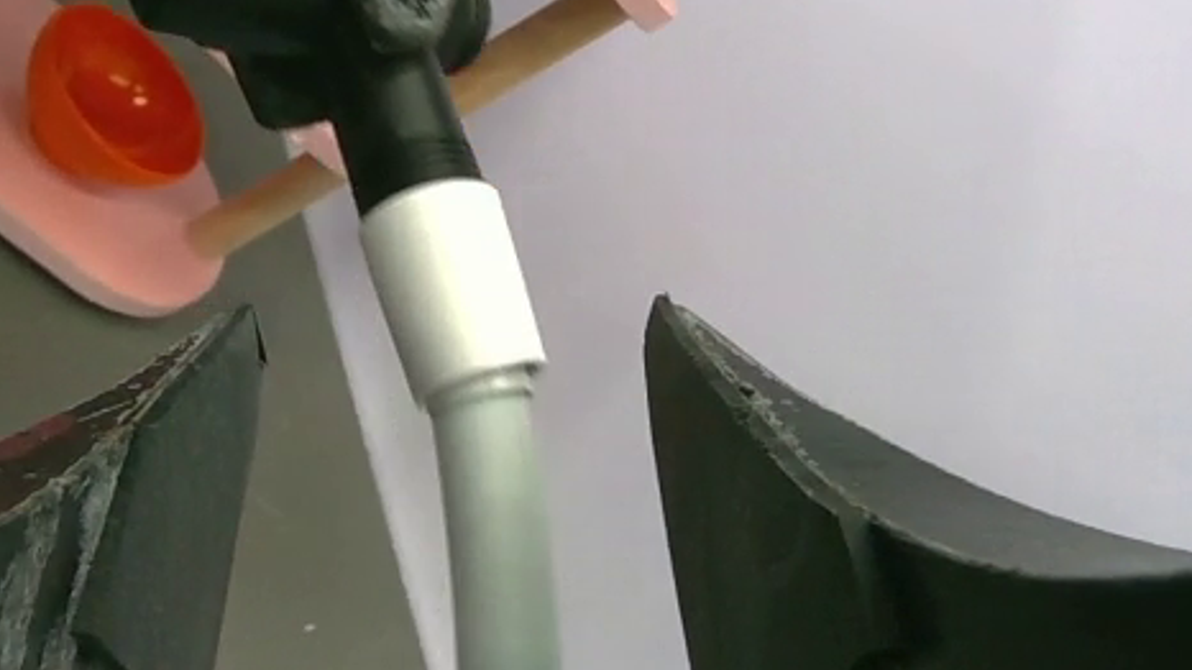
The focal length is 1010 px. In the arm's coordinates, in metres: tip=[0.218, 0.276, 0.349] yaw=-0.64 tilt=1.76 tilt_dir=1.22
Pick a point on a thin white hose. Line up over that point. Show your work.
Thin white hose: pixel (507, 574)
Where the gripper would land: (455, 333)
Offset right in the image ≈ 0.025 m
Offset up in the image ≈ -0.024 m
Image right, in the arm's axes = (cos(yaw), sin(yaw)) = (cos(-0.64), sin(-0.64)) = (0.802, -0.597)
Image up, in the arm's axes = (-sin(yaw), cos(yaw)) = (0.597, 0.802)
Move = offset right * image right + offset up * image up = 0.025 * (0.802, -0.597) + (-0.024) * (0.597, 0.802) = (0.006, -0.034) m
Goal = tip + move = (0.218, 0.276) + (0.006, -0.034) = (0.224, 0.242) m
Distance to move = sqrt(0.006^2 + (-0.034)^2) = 0.035 m
Lined up already (within 0.02 m)? 0.035 >= 0.02, so no
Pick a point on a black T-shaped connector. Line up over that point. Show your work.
Black T-shaped connector: pixel (349, 77)
Where the gripper would land: (455, 333)
Offset right in the image ≈ -0.032 m
Offset up in the image ≈ 0.031 m
Image right, in the arm's axes = (cos(yaw), sin(yaw)) = (cos(-0.64), sin(-0.64)) = (0.802, -0.597)
Image up, in the arm's axes = (-sin(yaw), cos(yaw)) = (0.597, 0.802)
Move = offset right * image right + offset up * image up = -0.032 * (0.802, -0.597) + 0.031 * (0.597, 0.802) = (-0.007, 0.044) m
Goal = tip + move = (0.218, 0.276) + (-0.007, 0.044) = (0.211, 0.320) m
Distance to move = sqrt((-0.007)^2 + 0.044^2) = 0.045 m
Lined up already (within 0.02 m)? 0.045 >= 0.02, so no
